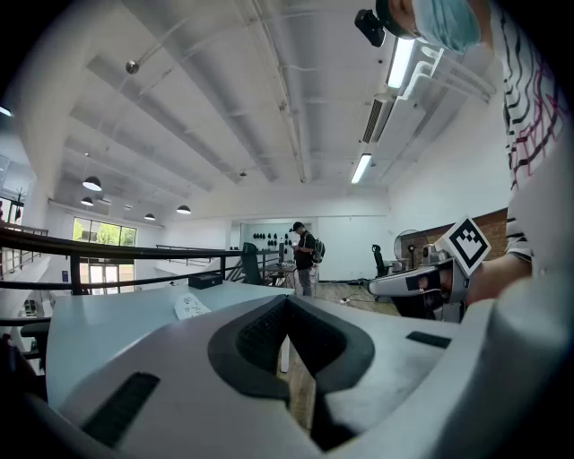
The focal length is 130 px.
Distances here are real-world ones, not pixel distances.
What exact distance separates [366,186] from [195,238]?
23.184 feet

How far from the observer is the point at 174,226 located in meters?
5.644

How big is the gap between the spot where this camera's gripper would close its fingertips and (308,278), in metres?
2.476

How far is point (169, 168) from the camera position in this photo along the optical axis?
3.477 meters

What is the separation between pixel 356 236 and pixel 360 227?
13.15 inches

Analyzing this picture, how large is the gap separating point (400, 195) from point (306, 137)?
3.205 meters

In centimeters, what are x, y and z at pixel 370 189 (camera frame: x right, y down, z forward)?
(291.9, -136.1, 415.6)

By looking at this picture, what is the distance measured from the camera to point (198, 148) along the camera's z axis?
3161 mm

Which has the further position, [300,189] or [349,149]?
[300,189]

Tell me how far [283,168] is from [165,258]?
4192 millimetres

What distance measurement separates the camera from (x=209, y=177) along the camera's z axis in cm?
462.7

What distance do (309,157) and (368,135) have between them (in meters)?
1.862

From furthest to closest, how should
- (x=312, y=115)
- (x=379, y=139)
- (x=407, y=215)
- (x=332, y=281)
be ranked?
(x=332, y=281) > (x=407, y=215) > (x=312, y=115) > (x=379, y=139)

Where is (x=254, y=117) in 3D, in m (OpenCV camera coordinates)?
(-0.689, -2.397, 2.405)

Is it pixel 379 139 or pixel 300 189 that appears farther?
pixel 300 189

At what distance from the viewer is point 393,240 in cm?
365.7

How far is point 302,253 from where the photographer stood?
8.101 feet

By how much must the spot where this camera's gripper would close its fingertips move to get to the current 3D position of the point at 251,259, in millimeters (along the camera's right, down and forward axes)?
(-500, 382, 1755)

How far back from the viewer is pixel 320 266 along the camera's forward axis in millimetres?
4231

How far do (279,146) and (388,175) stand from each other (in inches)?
133.32

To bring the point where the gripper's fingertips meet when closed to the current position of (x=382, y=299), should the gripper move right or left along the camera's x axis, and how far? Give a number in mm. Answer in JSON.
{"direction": "right", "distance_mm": 1975}

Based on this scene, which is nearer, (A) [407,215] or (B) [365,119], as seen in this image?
(B) [365,119]

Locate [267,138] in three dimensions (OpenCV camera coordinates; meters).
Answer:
(-0.466, -2.275, 3.027)

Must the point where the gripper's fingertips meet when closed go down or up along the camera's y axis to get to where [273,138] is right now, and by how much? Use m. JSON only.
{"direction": "up", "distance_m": 2.312}

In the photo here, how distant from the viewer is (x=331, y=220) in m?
4.339

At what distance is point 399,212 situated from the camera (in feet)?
11.108

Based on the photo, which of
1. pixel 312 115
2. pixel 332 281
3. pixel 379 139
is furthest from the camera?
pixel 332 281
